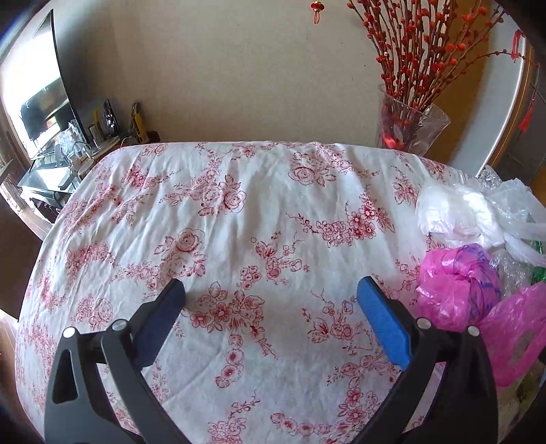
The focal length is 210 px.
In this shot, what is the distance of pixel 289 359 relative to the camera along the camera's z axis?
3.57 inches

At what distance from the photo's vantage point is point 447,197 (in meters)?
0.097

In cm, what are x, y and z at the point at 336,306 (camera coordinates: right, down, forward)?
(3.7, 4.7, 10.7)

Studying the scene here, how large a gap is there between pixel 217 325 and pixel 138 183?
0.153 m

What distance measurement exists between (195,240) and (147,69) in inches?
28.97

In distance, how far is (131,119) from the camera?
60.6 centimetres

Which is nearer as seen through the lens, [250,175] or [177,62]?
[250,175]

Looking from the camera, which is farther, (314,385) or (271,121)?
(271,121)

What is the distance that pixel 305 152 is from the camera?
167 mm

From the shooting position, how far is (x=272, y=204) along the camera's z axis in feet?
0.471

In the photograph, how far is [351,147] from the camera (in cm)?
16.7

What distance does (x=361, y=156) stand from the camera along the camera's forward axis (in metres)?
0.161

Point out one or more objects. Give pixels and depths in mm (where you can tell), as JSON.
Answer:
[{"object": "white cloth", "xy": [239, 212], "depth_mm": 141}, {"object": "pink bag", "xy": [457, 283]}, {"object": "white bag", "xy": [457, 208]}]

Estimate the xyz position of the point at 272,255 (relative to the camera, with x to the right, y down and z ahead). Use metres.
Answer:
(0.001, 0.019, 0.125)

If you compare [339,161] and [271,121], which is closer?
[339,161]

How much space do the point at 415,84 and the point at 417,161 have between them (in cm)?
14.9

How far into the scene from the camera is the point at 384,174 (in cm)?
15.3
